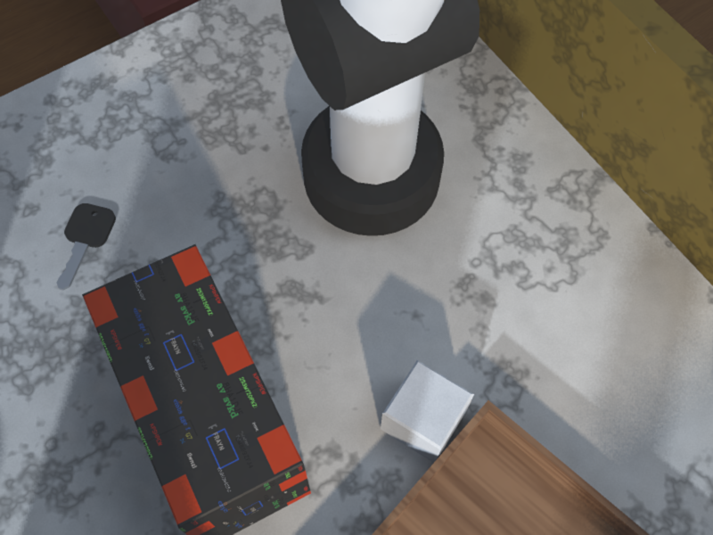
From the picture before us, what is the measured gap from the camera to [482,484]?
43.7 cm

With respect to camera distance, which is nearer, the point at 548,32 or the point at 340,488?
the point at 340,488

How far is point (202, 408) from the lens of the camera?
37.9 cm

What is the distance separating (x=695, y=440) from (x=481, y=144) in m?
0.222

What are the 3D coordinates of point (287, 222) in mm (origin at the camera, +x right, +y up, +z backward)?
(-43, 28, -508)

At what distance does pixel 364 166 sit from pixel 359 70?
105 millimetres

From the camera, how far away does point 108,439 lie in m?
0.450

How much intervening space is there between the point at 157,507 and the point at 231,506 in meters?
0.084

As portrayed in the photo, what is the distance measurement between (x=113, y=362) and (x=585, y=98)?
319 mm

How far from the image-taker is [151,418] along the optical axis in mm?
377

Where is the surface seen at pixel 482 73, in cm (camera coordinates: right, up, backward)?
(8.6, 13.3, -55.8)

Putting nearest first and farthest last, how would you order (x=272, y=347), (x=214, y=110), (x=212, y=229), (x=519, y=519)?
1. (x=519, y=519)
2. (x=272, y=347)
3. (x=212, y=229)
4. (x=214, y=110)

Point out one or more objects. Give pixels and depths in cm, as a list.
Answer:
- box (196,397): 38.2 cm
- key (85,236): 50.0 cm

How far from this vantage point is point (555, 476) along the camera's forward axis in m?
0.436

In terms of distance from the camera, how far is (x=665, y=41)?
1.401 ft

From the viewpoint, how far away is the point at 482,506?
1.418 feet

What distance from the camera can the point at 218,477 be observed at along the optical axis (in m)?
0.366
